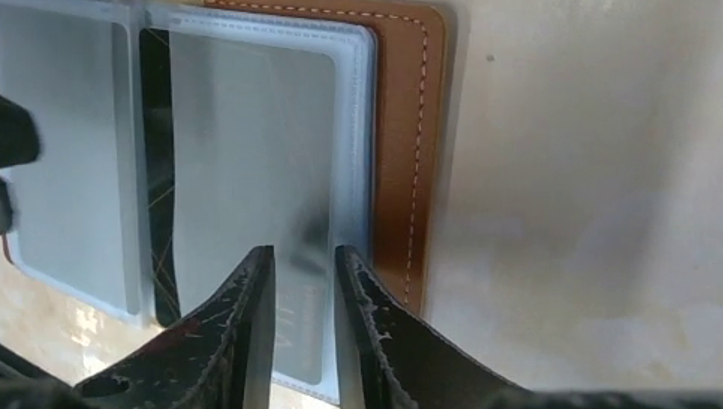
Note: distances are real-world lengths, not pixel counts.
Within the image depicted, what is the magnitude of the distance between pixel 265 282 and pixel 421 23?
0.060 meters

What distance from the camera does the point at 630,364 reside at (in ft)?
0.439

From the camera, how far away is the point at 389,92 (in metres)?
0.135

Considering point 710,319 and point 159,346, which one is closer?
point 159,346

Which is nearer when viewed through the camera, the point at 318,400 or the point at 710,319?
the point at 710,319

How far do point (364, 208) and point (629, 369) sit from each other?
0.205ft

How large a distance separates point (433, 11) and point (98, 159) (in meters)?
0.103

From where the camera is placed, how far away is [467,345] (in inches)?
5.94

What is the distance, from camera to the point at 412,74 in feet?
0.434

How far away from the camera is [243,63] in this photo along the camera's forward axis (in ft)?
0.469

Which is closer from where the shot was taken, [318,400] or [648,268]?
[648,268]

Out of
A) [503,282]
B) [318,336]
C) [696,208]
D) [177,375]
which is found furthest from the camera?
[318,336]

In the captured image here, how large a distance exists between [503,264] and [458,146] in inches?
1.06

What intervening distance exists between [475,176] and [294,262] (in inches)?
1.92

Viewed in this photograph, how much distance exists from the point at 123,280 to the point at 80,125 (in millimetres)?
47

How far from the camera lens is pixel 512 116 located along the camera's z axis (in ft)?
0.422

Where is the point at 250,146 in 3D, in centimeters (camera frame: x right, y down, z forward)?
(-2.6, -1.4, 14.9)

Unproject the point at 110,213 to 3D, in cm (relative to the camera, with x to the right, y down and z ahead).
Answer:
(-7.2, 0.3, 18.0)

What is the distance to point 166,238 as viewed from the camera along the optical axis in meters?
0.173

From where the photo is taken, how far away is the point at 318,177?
14.5 centimetres

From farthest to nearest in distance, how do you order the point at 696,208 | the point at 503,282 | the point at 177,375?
the point at 503,282 > the point at 696,208 > the point at 177,375

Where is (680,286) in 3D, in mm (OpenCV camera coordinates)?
(59, 15, 124)

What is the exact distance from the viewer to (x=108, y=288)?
192mm
